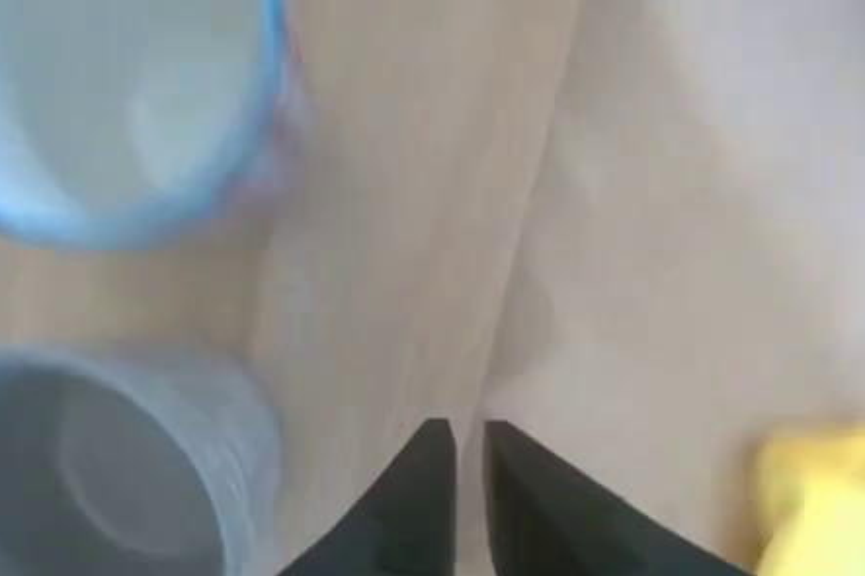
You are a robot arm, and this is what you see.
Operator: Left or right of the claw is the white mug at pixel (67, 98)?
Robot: Left, I think.
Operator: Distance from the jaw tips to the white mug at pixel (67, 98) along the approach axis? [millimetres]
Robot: 40 mm in the pointing direction.
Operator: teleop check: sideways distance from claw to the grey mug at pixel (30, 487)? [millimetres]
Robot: Around 136 mm to the left.
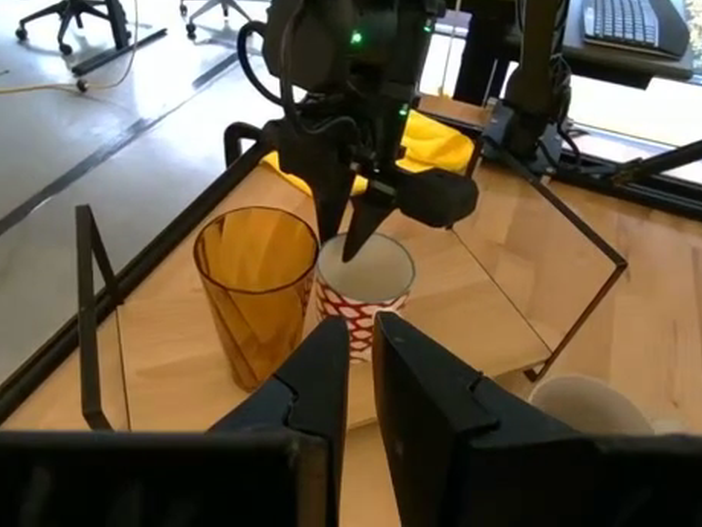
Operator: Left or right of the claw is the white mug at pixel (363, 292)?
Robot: Right, I think.
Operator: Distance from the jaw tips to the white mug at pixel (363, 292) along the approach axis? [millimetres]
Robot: 270 mm in the pointing direction.
